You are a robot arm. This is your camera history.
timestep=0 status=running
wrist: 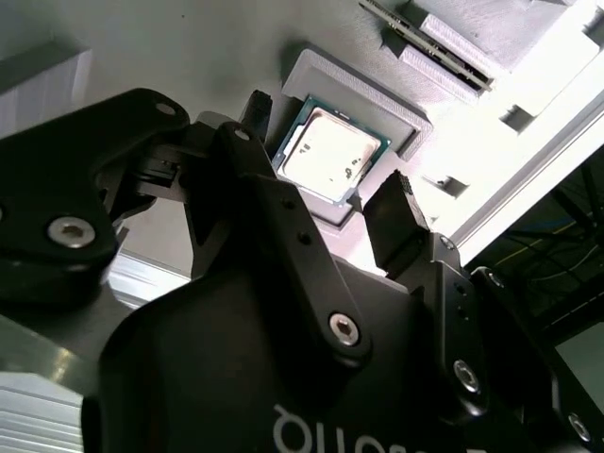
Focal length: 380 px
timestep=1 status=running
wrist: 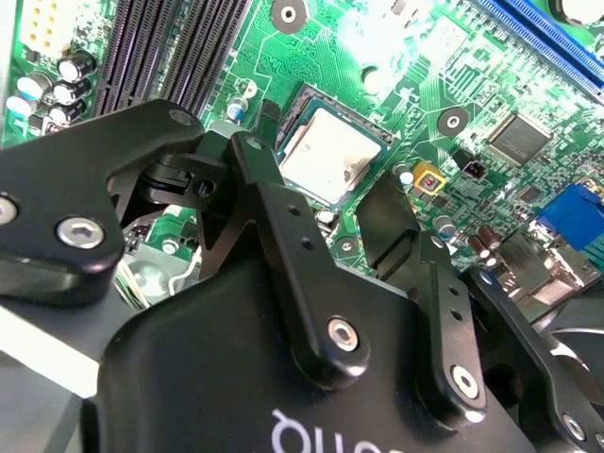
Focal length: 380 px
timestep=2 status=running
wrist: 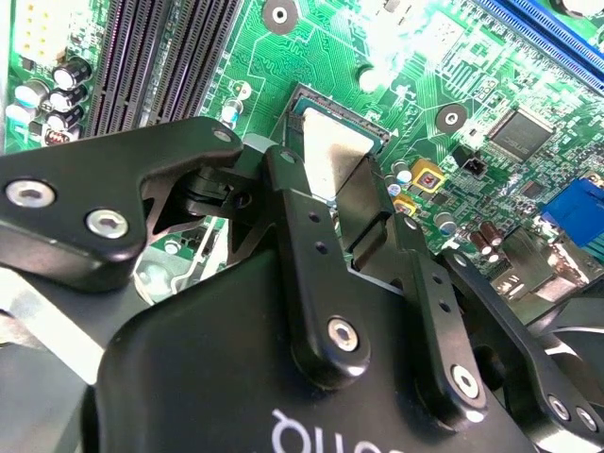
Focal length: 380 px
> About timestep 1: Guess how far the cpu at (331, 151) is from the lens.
about 14.9 cm
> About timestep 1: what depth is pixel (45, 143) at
about 7.3 cm
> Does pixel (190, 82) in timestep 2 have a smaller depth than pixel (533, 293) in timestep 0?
yes
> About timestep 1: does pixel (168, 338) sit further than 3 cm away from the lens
yes
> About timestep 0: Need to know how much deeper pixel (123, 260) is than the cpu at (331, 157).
about 6.3 cm
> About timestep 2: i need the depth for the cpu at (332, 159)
about 15.4 cm
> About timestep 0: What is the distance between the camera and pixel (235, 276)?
about 7.6 cm
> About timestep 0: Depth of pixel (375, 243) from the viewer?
about 14.1 cm
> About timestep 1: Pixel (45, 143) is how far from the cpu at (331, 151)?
about 9.9 cm
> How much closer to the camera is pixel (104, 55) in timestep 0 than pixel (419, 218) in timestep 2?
4.0 cm
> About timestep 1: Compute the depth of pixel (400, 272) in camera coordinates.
about 11.8 cm
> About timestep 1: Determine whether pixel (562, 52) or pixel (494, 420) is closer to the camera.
pixel (494, 420)
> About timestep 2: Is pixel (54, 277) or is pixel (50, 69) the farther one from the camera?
pixel (50, 69)
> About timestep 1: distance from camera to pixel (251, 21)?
about 12.7 cm
